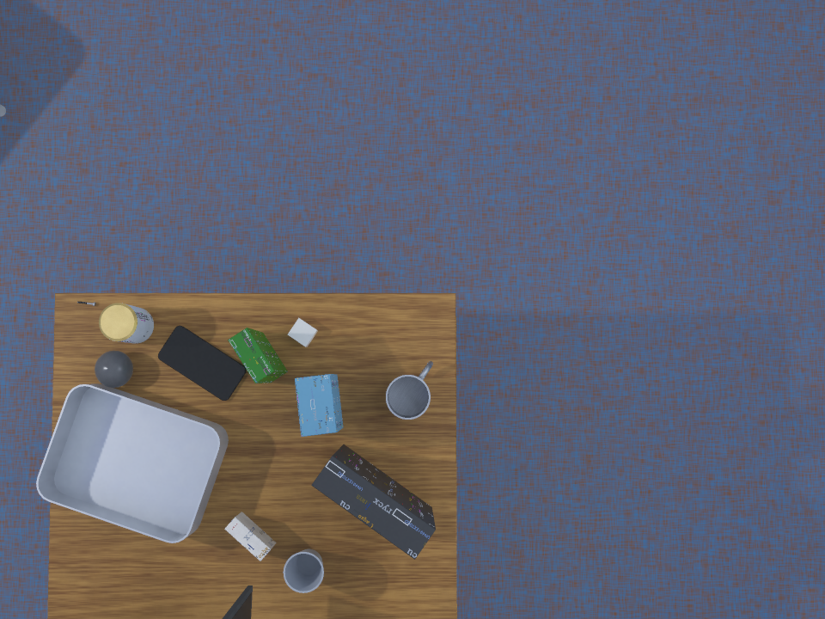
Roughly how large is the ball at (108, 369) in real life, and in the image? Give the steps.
True size ≈ 6.4 cm
Edges: (94, 369), (132, 369)
Size in the image = 132 − 94 = 38 px
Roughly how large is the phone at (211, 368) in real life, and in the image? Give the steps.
True size ≈ 15.1 cm
Edges: (167, 340), (236, 385)
Size in the image = √((236 − 167)² + (385 − 340)²) = 82 px
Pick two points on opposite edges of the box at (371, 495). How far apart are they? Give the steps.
True size ≈ 19.4 cm
Edges: (327, 464), (429, 537)
Size in the image = √((429 − 327)² + (537 − 464)²) = 125 px
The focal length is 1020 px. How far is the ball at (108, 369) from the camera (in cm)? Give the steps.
Distance from the camera = focal length × true size ÷ size in the image = 1020 × 6.4 ÷ 38 = 171.8 cm
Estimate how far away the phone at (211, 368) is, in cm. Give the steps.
Distance from the camera = focal length × true size ÷ size in the image = 1020 × 15.1 ÷ 82 = 187.8 cm
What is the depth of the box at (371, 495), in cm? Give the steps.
Distance from the camera = focal length × true size ÷ size in the image = 1020 × 19.4 ÷ 125 = 158.3 cm
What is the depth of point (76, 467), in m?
1.841
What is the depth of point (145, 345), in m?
1.860
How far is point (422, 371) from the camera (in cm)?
177.3
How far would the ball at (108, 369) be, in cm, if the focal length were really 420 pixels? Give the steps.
Distance from the camera = focal length × true size ÷ size in the image = 420 × 6.4 ÷ 38 = 70.7 cm
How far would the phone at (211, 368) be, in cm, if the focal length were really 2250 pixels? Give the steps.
Distance from the camera = focal length × true size ÷ size in the image = 2250 × 15.1 ÷ 82 = 414.3 cm
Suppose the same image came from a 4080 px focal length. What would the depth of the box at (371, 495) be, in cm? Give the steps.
Distance from the camera = focal length × true size ÷ size in the image = 4080 × 19.4 ÷ 125 = 633.2 cm
